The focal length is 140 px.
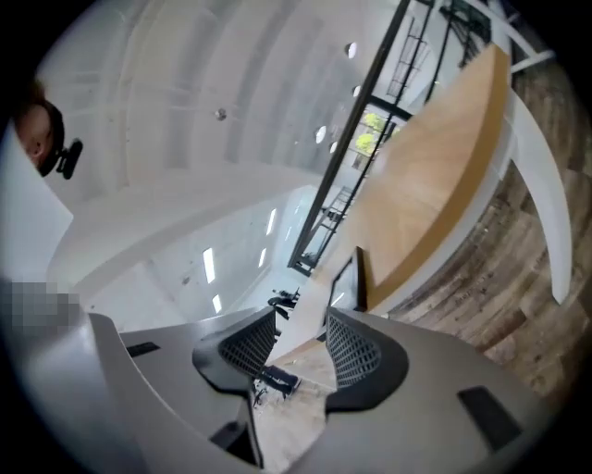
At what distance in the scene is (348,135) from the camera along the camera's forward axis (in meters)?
0.746

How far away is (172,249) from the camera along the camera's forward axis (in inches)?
102.18

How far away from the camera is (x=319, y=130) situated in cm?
363.7

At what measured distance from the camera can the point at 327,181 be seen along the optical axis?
945mm

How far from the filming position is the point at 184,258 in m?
3.053

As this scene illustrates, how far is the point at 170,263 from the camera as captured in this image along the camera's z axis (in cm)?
263.8
